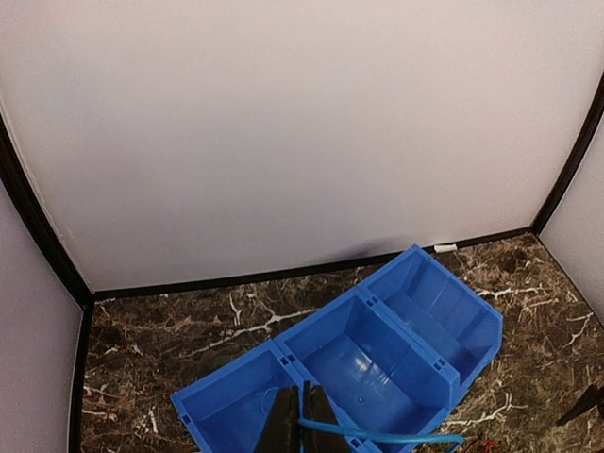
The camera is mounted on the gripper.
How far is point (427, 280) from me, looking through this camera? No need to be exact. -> About 54 centimeters from the camera.
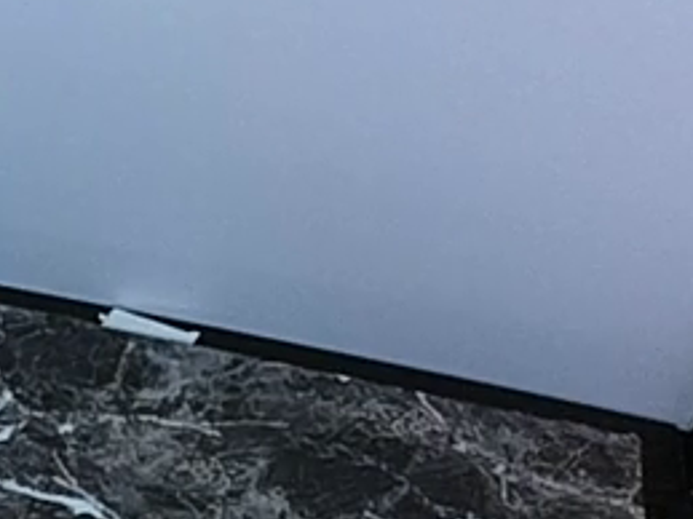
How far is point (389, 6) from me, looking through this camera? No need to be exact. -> About 45 centimeters from the camera.
